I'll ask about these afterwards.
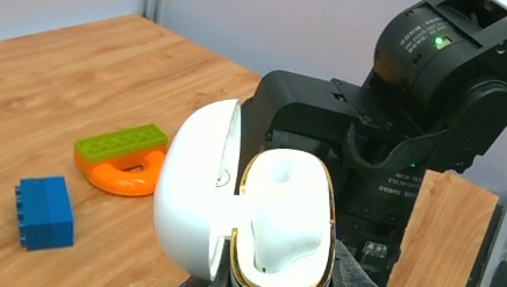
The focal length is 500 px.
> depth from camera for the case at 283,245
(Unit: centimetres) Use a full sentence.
The estimated depth of the case at 283,245 from the camera is 10.3cm.
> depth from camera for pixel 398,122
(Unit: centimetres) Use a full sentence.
From the lens, pixel 398,122 is about 27.4cm away.
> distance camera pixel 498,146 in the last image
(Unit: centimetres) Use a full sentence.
In camera coordinates, pixel 498,146 in the last image has a depth of 73.9cm.
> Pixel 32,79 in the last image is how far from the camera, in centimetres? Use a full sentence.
The camera is separated from pixel 32,79 in the last image by 68.5cm.
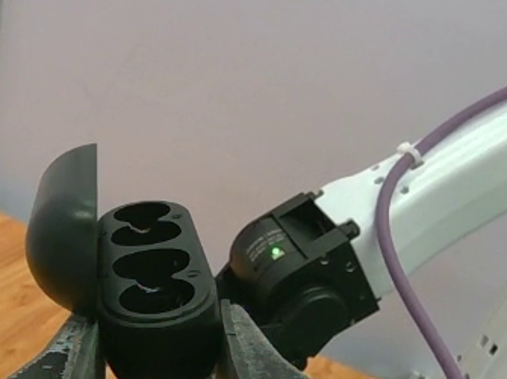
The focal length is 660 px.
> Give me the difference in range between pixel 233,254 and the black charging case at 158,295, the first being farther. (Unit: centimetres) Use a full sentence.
Pixel 233,254 is more remote from the camera than the black charging case at 158,295 by 28.2cm.
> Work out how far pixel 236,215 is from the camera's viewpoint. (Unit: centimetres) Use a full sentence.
Looking through the camera, pixel 236,215 is about 88.3cm away.
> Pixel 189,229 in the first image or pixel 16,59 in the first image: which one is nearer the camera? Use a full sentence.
The nearer to the camera, of pixel 189,229 in the first image and pixel 16,59 in the first image, is pixel 189,229 in the first image.
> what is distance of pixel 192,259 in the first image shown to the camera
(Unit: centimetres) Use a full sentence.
Relative to the camera, pixel 192,259 in the first image shown sits at a depth of 9.8cm.
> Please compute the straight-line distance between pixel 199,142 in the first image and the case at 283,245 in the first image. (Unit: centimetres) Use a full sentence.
Going straight from pixel 199,142 in the first image to the case at 283,245 in the first image covers 2.9cm.
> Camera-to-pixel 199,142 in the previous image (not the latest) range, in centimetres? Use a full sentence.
Pixel 199,142 in the previous image (not the latest) sits 11.1cm from the camera.
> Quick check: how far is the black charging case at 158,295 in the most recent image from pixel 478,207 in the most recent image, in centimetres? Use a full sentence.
The straight-line distance between the black charging case at 158,295 in the most recent image and pixel 478,207 in the most recent image is 30.5cm.
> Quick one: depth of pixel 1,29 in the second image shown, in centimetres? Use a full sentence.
In camera coordinates, pixel 1,29 in the second image shown has a depth of 94.9cm.
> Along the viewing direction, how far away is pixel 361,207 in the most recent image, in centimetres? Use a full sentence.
The image puts pixel 361,207 in the most recent image at a depth of 38.6cm.
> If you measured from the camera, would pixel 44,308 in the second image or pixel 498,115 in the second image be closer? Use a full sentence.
Between pixel 44,308 in the second image and pixel 498,115 in the second image, the one more in the foreground is pixel 498,115 in the second image.
